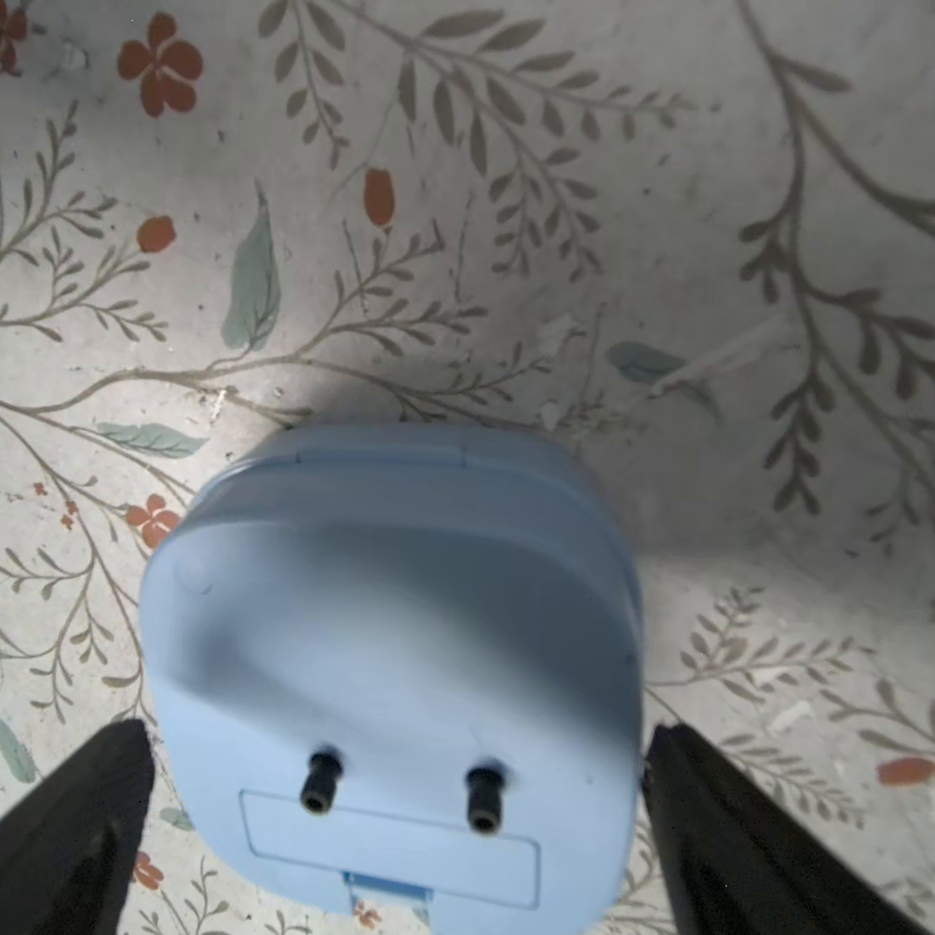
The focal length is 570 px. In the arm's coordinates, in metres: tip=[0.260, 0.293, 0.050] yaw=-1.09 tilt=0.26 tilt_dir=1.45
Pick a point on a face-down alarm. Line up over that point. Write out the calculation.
Face-down alarm: at (397, 618)
Spot straight below the gripper: (411, 734)
Error right in the picture ≈ -0.003 m
Error up in the picture ≈ 0.022 m
Picture right, in the arm's axes = (cos(yaw), sin(yaw)) = (cos(-1.09), sin(-1.09)) = (0.462, -0.887)
Picture up, in the arm's axes = (-sin(yaw), cos(yaw)) = (0.887, 0.462)
Move = error right × picture right + error up × picture up = -0.003 × (0.462, -0.887) + 0.022 × (0.887, 0.462) = (0.018, 0.013) m
Goal = tip + move = (0.260, 0.293) + (0.018, 0.013) = (0.278, 0.306) m
Length of the move = √(0.018² + 0.013²) = 0.022 m
Already lined up (within 0.02 m)? 0.022 ≥ 0.02, so no
